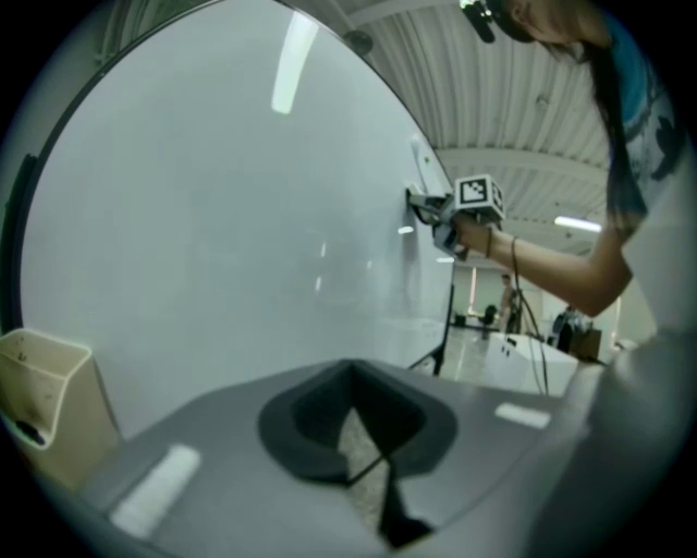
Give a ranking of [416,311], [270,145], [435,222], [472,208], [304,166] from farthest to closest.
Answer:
[416,311]
[435,222]
[472,208]
[304,166]
[270,145]

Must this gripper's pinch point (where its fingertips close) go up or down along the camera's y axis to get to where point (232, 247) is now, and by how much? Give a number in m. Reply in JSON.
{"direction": "up", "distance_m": 0.086}

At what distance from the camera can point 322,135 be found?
0.215m

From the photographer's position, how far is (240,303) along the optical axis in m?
0.161

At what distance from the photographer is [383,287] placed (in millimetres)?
344

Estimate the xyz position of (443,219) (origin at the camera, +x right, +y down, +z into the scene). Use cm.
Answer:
(18.0, -11.4, 28.2)

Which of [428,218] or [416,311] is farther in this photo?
[416,311]

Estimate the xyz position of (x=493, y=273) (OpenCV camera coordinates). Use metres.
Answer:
(4.566, -0.182, 4.252)

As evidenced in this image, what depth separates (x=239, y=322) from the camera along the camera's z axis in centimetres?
16.0

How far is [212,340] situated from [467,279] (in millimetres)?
6170

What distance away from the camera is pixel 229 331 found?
0.152 meters

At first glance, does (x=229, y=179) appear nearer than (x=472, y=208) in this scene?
Yes

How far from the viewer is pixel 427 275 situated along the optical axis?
0.524m

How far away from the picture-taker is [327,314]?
24.5 centimetres

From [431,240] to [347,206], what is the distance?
16.13 inches

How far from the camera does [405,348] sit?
0.446 m

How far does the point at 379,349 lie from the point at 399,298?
13.1cm

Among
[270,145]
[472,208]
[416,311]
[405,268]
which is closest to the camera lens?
[270,145]

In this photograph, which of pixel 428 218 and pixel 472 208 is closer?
pixel 472 208

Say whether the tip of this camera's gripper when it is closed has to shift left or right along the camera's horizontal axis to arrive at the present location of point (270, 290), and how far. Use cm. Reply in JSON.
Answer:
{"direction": "left", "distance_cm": 10.3}

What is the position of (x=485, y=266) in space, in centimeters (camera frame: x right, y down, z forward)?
(430.0, -39.1, 437.7)

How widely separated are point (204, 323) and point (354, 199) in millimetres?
279

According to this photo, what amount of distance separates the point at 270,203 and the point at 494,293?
20.540 feet

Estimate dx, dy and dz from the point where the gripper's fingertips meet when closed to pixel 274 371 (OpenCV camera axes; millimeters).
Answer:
(-107, 68, 79)

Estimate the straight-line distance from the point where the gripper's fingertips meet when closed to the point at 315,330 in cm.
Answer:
13.7

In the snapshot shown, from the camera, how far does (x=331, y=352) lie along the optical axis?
9.98 inches

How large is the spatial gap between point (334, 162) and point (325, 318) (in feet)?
0.825
